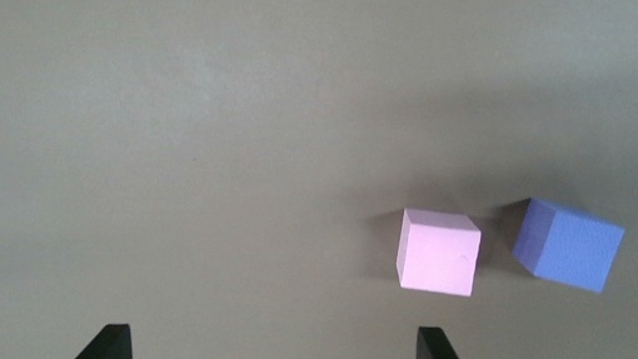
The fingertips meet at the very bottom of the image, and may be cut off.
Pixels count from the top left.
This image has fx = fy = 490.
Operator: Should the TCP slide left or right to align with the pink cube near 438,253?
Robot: Right, as far as I can tell.
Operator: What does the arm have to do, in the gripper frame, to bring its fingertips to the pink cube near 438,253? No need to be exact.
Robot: It's 0.13 m right, 0.03 m down and 0.26 m forward in the gripper's frame.
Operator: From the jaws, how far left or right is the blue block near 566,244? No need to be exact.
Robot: Just about 0.24 m right.
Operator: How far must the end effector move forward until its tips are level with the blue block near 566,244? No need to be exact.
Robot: I'd say 0.25 m.
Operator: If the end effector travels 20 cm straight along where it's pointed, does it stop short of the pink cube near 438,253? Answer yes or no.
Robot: yes
